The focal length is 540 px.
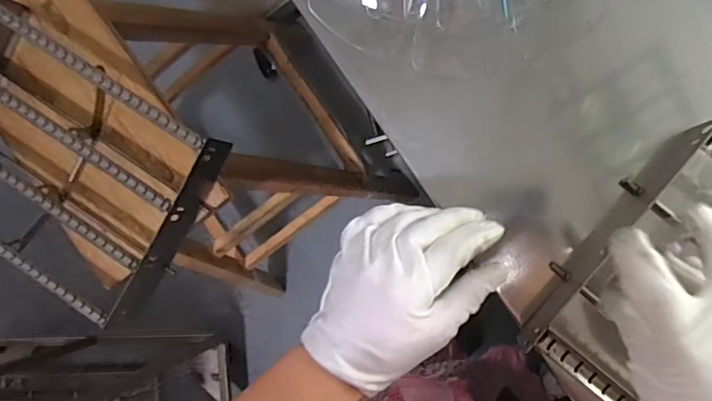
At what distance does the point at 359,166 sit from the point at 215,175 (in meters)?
0.475

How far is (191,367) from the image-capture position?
1.212 metres

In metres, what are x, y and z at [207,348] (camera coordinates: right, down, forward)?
(-0.335, 0.342, 1.271)

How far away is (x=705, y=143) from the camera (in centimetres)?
34.2

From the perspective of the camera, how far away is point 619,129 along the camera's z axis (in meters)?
0.838

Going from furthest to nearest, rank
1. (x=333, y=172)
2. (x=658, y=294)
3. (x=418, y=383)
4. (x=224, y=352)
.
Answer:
(x=224, y=352), (x=333, y=172), (x=418, y=383), (x=658, y=294)

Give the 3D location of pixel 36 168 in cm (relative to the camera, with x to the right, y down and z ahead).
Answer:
(-39.1, -3.5, 74.0)

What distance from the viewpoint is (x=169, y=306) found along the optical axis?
3.936 feet

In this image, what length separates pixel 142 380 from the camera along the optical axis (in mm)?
1061

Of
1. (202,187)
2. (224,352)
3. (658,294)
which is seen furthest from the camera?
(224,352)

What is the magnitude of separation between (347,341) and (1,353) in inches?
53.12

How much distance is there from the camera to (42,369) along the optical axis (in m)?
1.257

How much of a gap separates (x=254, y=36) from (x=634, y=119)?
0.722 meters

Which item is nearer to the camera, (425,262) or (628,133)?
(425,262)

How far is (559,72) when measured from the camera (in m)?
0.831

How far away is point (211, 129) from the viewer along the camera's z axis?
4.593ft

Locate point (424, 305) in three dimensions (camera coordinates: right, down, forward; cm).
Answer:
(4.1, 6.2, 31.2)

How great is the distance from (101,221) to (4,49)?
25.5cm

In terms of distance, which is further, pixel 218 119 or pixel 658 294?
pixel 218 119

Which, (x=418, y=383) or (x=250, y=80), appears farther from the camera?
(x=250, y=80)

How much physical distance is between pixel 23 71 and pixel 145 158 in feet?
0.641

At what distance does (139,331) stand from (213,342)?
18.8cm

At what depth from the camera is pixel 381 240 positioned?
0.334m
